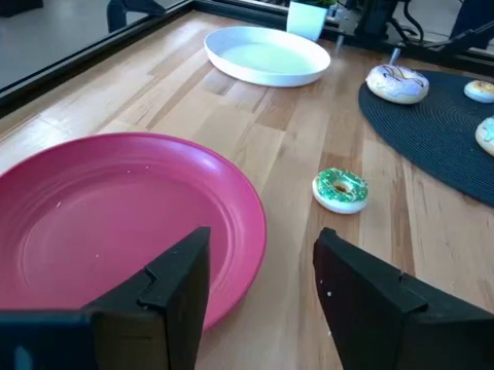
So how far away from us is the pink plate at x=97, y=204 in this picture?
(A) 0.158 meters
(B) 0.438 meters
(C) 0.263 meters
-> C
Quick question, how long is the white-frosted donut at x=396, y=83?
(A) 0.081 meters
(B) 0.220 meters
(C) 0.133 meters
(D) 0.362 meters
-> A
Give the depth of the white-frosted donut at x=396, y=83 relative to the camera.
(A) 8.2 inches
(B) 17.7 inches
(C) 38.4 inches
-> B
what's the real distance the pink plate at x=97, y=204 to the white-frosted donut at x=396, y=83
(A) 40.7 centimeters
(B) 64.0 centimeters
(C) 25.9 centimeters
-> A
